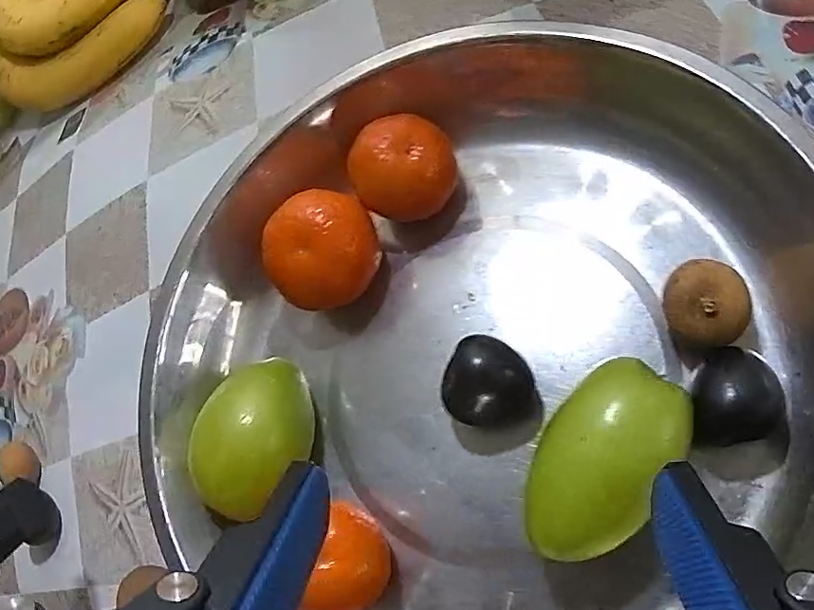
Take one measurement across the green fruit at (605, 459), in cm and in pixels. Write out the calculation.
Physical span ~ 5.2 cm
Edge pixels: (548, 558), (655, 373)
Apparent span = sqrt((655 - 548)**2 + (558 - 373)**2) = 214 px
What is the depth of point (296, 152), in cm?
19.3
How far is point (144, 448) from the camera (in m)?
0.166
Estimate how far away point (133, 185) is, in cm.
24.5
